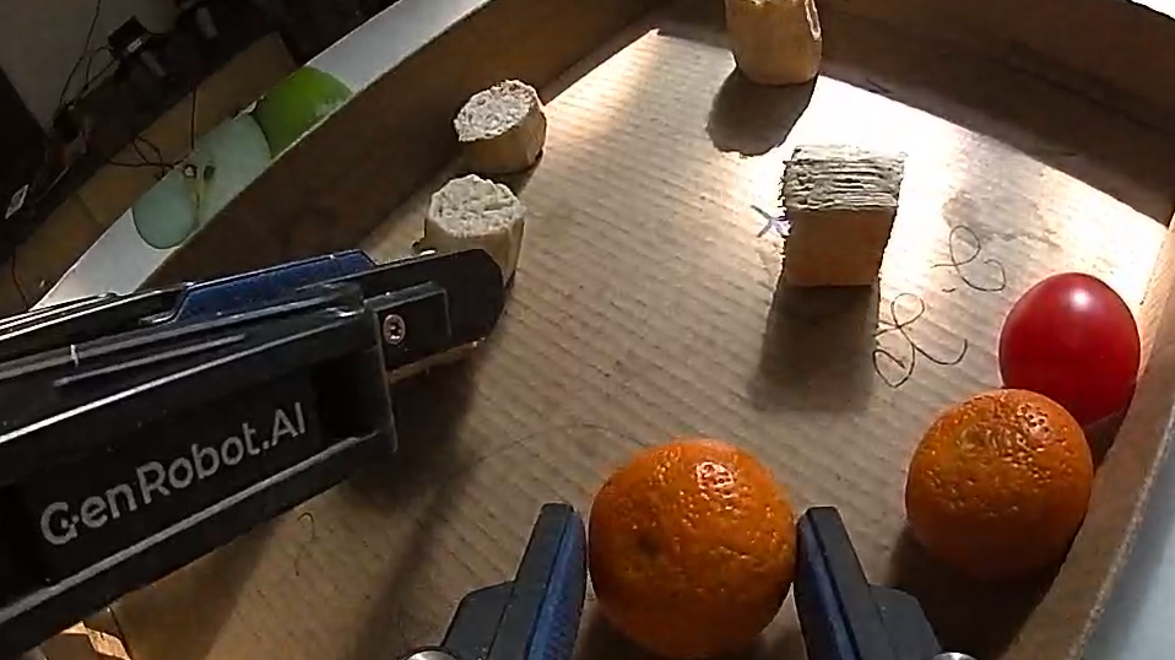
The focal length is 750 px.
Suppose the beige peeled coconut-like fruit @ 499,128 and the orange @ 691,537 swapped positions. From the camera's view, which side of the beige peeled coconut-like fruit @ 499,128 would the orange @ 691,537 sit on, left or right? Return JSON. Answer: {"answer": "left"}
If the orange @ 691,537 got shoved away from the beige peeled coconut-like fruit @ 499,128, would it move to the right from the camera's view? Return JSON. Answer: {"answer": "yes"}
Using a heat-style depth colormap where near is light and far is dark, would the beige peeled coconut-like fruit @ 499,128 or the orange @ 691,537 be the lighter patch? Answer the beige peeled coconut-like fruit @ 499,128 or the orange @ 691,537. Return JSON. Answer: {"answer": "the orange"}
